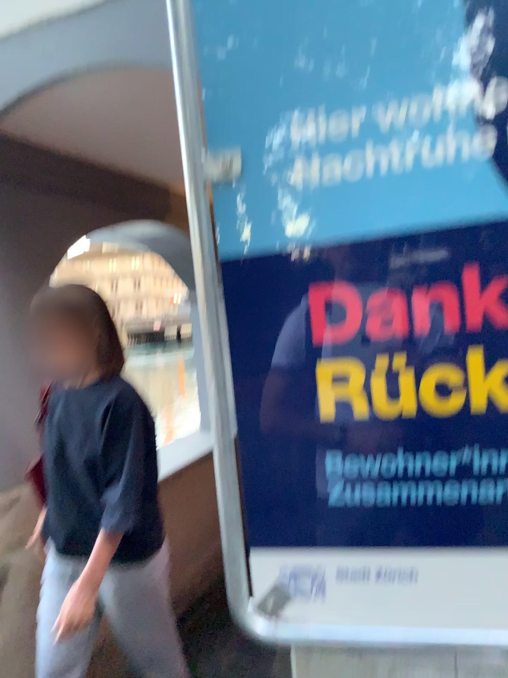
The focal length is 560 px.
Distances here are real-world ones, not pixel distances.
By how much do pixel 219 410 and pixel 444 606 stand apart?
1.19 feet

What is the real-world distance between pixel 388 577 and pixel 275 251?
1.42ft

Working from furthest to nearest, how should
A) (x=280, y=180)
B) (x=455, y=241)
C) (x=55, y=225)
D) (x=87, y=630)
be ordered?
(x=55, y=225) > (x=87, y=630) > (x=280, y=180) > (x=455, y=241)

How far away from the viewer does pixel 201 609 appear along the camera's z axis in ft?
10.1

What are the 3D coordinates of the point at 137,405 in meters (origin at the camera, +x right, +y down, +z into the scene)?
(-0.33, 0.21, 1.62)

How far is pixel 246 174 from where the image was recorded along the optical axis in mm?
727

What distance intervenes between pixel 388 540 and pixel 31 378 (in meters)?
1.76

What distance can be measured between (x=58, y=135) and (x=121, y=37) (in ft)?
1.72

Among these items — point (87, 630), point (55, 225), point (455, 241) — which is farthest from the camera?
point (55, 225)

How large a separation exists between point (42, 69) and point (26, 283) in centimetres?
82

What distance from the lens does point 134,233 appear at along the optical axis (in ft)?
9.38

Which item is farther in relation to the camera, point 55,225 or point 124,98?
point 55,225

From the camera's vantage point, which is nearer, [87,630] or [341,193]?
[341,193]

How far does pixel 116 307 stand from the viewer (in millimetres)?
2963

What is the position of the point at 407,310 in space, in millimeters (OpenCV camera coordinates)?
(187, -26, 683)

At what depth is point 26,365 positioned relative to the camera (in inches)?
84.5

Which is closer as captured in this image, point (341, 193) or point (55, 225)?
point (341, 193)

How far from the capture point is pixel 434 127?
0.66 m

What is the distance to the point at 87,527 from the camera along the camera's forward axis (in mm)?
1585

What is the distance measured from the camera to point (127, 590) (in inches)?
63.2

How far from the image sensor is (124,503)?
1468mm

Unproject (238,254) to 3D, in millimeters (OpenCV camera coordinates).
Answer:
(-19, -100, 728)

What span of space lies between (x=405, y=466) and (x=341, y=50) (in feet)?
1.65
